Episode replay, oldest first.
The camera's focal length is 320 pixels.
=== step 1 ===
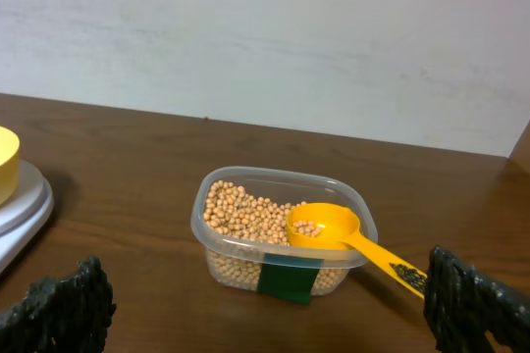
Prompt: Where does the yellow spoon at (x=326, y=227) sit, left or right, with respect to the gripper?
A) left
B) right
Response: B

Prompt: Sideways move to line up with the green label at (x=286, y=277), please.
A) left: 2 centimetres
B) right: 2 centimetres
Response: B

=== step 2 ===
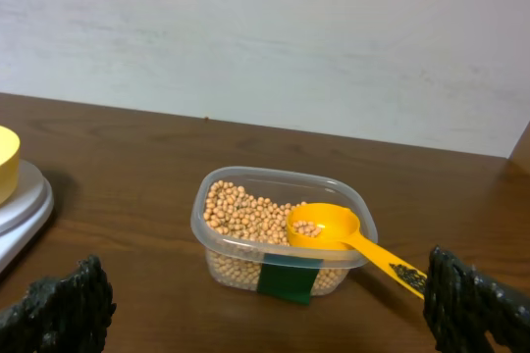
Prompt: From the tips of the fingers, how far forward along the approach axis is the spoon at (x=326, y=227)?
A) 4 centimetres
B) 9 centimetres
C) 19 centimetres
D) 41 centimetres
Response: C

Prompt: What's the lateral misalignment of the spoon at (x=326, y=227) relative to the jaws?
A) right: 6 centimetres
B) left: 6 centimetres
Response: A

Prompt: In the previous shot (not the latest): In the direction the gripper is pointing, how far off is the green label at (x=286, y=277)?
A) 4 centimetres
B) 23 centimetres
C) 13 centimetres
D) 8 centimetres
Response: C

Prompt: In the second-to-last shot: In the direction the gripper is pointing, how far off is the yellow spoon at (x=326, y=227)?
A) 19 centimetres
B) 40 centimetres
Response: A

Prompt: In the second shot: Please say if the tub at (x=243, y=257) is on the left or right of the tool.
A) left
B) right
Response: A

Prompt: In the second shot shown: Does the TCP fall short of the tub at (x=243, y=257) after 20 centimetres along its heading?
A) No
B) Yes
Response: A

